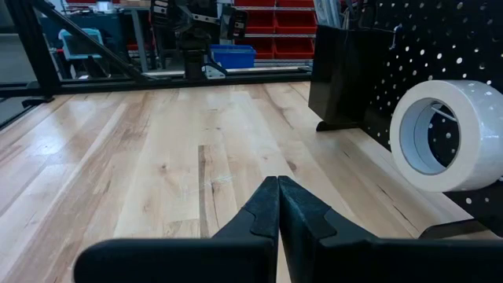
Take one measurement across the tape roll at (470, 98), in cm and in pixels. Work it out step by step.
Physical size ≈ 10.5 cm
Opposite edges: (446, 81), (446, 191)
Size in pixels = 191 − 81 = 110 px
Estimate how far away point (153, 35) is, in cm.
301.7
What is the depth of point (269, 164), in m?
0.381
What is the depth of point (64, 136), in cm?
45.4
